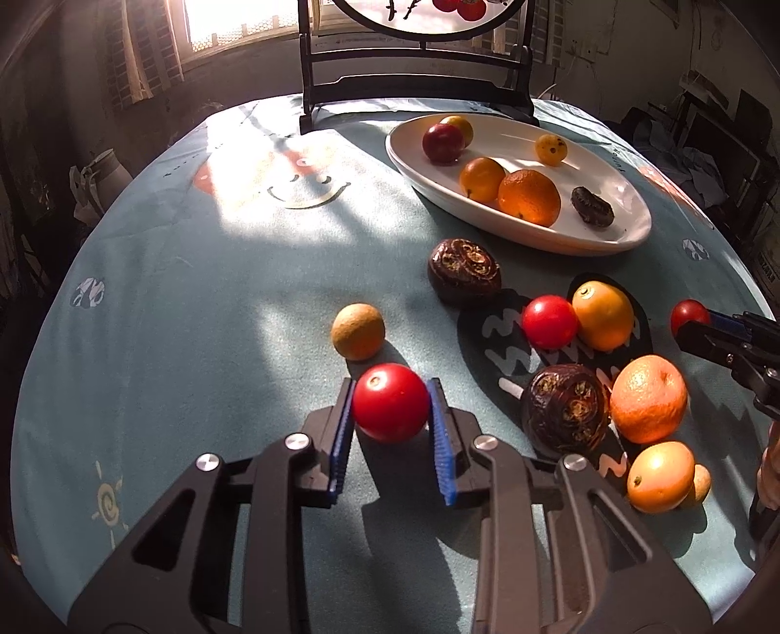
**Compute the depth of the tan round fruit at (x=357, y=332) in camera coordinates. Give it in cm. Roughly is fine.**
Around 13 cm

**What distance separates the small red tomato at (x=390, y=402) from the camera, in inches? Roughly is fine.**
Around 4 in

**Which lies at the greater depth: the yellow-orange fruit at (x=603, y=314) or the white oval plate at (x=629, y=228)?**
The white oval plate

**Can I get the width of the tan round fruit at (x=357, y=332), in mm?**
Around 26 mm

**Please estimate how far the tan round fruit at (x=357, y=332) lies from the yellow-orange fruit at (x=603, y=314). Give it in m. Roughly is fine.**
Around 0.13 m

